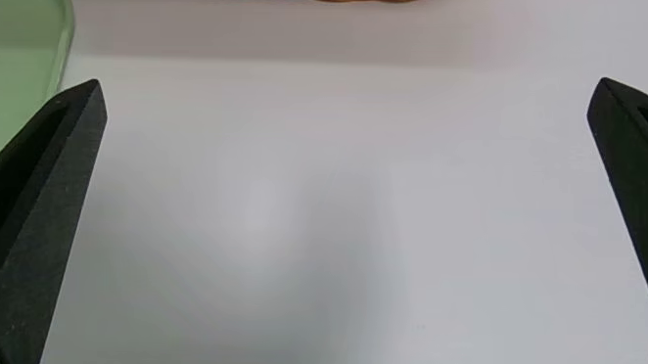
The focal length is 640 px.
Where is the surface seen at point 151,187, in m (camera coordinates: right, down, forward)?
(-0.072, 0.002, 0.262)

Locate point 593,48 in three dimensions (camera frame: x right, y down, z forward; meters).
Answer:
(0.138, -0.069, 0.330)

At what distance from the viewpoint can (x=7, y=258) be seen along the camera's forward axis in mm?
79

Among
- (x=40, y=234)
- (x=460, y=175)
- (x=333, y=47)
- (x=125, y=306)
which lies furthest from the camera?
(x=333, y=47)

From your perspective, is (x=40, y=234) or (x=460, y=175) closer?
(x=40, y=234)

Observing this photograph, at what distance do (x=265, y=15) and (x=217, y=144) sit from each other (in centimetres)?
8.1

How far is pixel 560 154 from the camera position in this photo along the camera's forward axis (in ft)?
0.966

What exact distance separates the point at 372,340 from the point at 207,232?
0.076 meters

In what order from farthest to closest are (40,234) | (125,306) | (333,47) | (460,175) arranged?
(333,47)
(460,175)
(125,306)
(40,234)

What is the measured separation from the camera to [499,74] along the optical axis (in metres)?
0.314

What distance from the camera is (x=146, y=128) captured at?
276 mm

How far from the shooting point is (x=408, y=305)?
250 millimetres

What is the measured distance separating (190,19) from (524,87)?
167 mm

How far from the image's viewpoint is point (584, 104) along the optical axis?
1.019 feet

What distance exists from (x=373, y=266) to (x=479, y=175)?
0.066 metres

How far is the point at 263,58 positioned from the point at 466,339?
154 mm

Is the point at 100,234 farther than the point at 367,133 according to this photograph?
No

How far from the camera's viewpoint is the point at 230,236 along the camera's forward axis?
256mm

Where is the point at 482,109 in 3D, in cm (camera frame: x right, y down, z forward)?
(7.4, -3.5, 30.2)

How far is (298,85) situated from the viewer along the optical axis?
0.974ft

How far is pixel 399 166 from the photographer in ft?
0.922

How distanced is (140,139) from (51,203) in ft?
0.601
